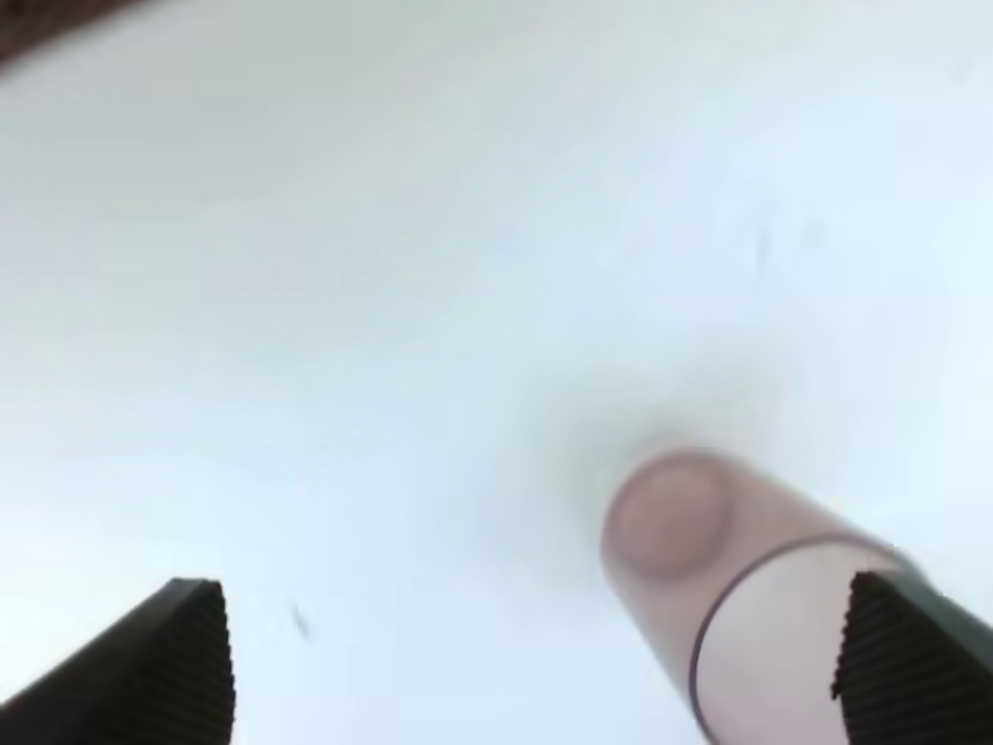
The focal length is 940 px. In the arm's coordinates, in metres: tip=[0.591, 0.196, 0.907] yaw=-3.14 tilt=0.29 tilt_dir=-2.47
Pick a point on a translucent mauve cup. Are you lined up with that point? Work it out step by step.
Translucent mauve cup: at (730, 567)
Where the gripper would land: (384, 349)
Offset right in the picture ~ 0.079 m
Offset up in the picture ~ -0.045 m
Picture right, in the arm's axes = (cos(yaw), sin(yaw)) = (cos(-3.14), sin(-3.14)) = (-1.000, -0.002)
Picture up, in the arm's axes = (-sin(yaw), cos(yaw)) = (0.002, -1.000)
Move = offset right * picture right + offset up * picture up = 0.079 * (-1.000, -0.002) + (-0.045) * (0.002, -1.000) = (-0.079, 0.045) m
Goal = tip + move = (0.591, 0.196) + (-0.079, 0.045) = (0.512, 0.241) m
Length of the move = sqrt((-0.079)**2 + 0.045**2) = 0.091 m
Lined up (within 0.02 m)? 0.091 >= 0.02, so no
